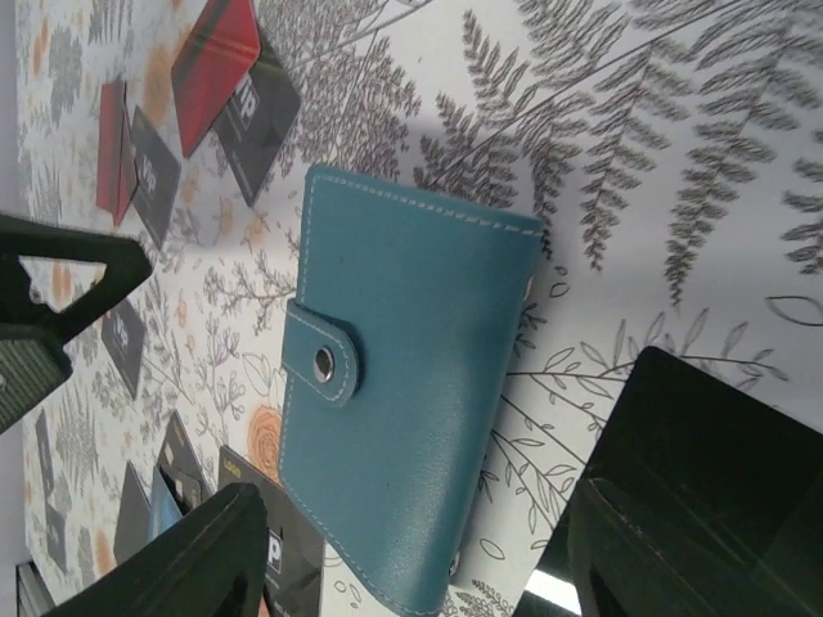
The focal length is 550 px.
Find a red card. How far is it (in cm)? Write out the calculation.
Position in the image: (117, 183)
Edge pixels: (117, 81), (117, 224)
Apparent size = 224 - 81 = 143 px
Actual size ≈ 9.3 cm
Distance = focal length × actual size / apparent size = 550 × 9.3 / 143 = 35.8 cm
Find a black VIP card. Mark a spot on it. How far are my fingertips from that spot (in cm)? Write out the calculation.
Where the fingertips would meet: pixel (425, 509), depth ≈ 9.5 cm
Black VIP card: pixel (156, 161), depth ≈ 30.9 cm
Ahead = object depth - fingertip depth = 30.9 - 9.5 = 21.4 cm
Right of the fingertips ≈ -14.7 cm
Down from the fingertips ≈ -12.0 cm
Distance = √(ahead² + right² + down²) = √(21.4² + (-14.7)² + (-12.0)²) = 28.6 cm
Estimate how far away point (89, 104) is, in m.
0.414
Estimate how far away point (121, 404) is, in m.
0.371
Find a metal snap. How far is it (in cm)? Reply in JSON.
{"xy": [322, 360], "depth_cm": 15.2}
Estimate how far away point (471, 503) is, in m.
0.146
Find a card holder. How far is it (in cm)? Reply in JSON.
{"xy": [417, 262], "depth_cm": 12.9}
